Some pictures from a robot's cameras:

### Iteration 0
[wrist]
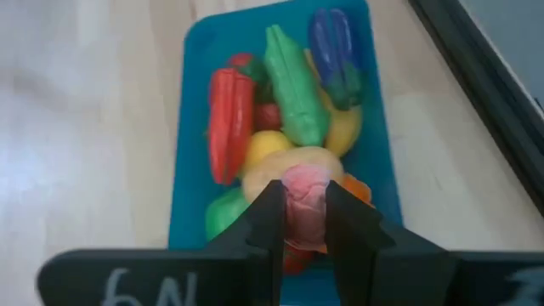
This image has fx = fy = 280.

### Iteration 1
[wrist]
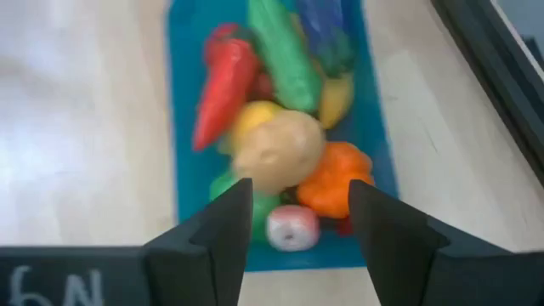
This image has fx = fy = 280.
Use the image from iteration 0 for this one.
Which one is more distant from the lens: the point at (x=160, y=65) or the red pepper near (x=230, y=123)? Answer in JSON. {"result": "point at (x=160, y=65)"}
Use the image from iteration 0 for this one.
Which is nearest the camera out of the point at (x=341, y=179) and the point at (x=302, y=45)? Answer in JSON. {"result": "point at (x=341, y=179)"}
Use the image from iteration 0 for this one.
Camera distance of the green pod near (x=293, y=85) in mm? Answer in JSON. {"result_mm": 183}
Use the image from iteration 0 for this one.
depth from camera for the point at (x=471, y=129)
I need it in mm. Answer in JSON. {"result_mm": 199}
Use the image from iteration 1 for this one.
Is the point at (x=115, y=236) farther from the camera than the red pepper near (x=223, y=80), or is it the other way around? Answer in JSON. {"result": "point at (x=115, y=236)"}
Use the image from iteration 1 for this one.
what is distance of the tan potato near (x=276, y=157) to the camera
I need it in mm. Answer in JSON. {"result_mm": 151}
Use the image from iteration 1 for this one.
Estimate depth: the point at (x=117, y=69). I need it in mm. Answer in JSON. {"result_mm": 271}
